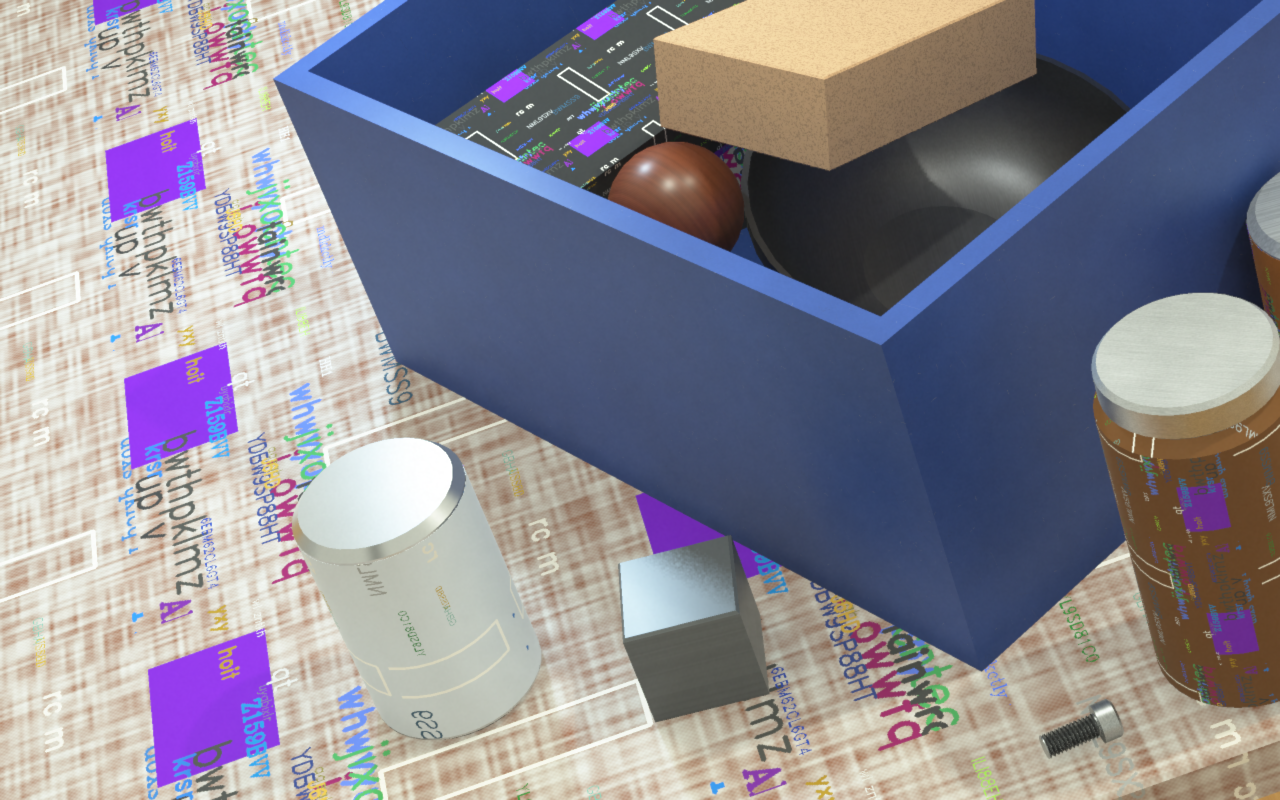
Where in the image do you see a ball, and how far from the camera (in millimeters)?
(683,191), 1292 millimeters

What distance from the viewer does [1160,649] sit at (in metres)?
1.143

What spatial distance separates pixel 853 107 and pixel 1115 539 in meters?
0.208

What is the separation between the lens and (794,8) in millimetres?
1317

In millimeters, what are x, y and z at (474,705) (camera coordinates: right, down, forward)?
(-68, 126, 1241)

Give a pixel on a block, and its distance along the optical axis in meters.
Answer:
(692,629), 1.196 meters

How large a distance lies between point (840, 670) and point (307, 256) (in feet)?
1.552

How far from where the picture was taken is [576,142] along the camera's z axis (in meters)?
1.360

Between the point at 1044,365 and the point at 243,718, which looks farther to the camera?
the point at 243,718

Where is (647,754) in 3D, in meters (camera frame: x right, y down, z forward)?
(0.003, 0.143, 1.215)

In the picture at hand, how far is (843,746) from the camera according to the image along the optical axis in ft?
3.892

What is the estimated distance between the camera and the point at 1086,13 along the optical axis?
1384 millimetres

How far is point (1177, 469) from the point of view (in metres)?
1.062

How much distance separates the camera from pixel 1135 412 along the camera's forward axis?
105.7 cm

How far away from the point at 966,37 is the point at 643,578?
27.6 cm

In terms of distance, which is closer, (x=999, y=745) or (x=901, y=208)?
(x=999, y=745)

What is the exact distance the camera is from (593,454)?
136.0 cm

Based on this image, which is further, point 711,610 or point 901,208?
point 901,208

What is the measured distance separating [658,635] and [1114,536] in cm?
19.1
